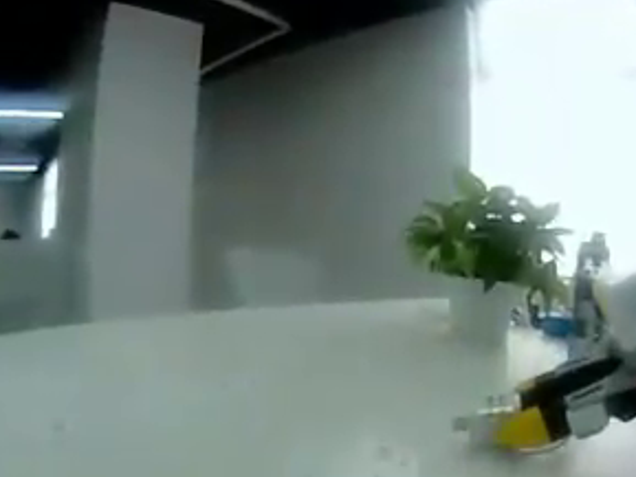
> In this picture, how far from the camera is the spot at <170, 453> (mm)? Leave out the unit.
282
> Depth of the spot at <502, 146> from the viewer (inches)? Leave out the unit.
86.0
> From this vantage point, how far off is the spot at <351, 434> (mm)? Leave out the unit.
342
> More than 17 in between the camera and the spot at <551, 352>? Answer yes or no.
Yes.
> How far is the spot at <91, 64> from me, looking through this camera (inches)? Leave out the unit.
94.9
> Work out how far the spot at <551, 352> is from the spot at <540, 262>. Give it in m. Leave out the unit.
0.168
